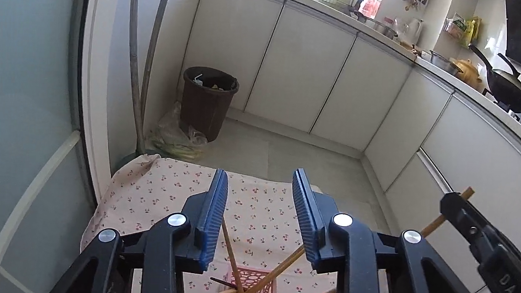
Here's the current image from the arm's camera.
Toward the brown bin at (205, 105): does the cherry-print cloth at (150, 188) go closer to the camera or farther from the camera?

farther

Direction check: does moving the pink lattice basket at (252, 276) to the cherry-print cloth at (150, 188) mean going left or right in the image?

left

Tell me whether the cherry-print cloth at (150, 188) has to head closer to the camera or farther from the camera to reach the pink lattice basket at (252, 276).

closer

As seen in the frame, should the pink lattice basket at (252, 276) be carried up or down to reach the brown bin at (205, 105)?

up

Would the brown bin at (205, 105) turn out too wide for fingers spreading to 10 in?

no

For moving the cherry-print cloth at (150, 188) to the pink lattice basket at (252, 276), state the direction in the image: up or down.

down

